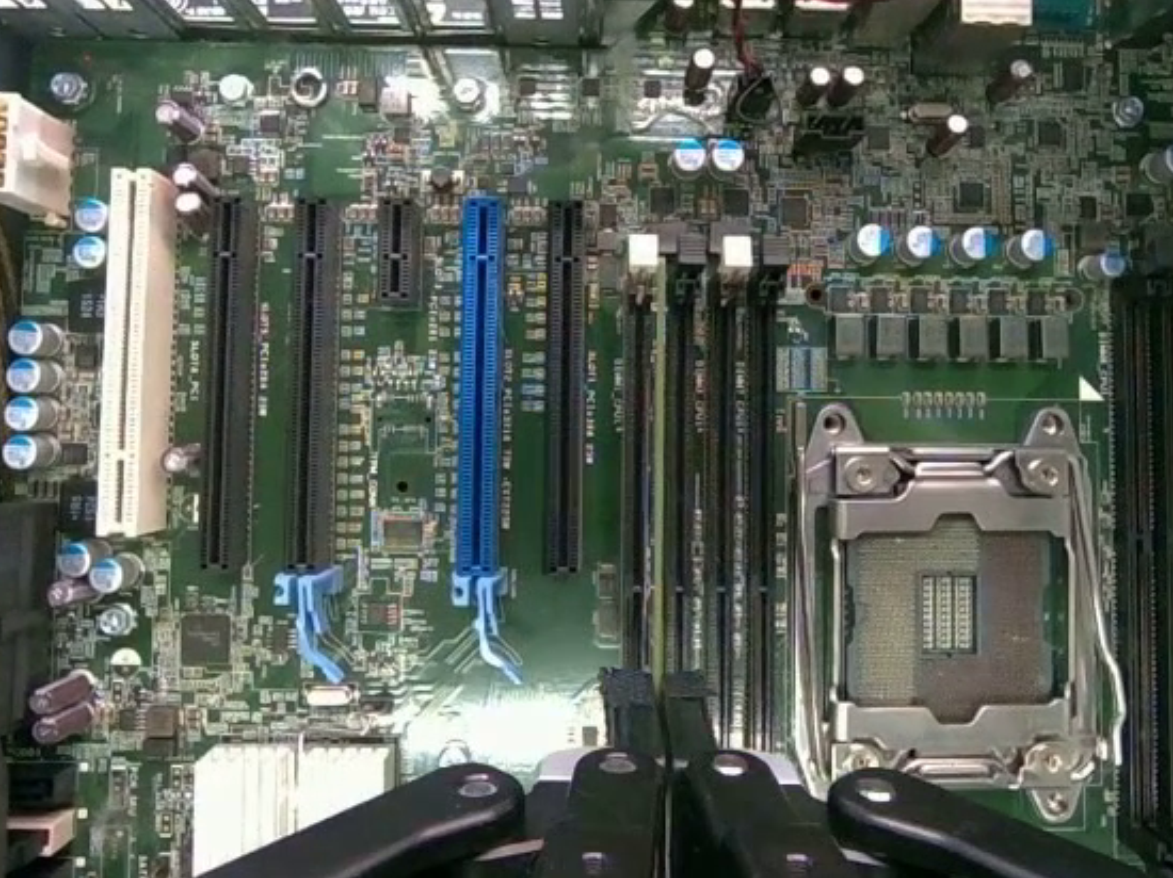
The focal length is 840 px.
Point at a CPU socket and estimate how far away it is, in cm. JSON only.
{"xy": [954, 663], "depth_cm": 20.8}
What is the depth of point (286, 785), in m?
0.197
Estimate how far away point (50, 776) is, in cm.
19.7
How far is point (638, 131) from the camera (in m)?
0.216
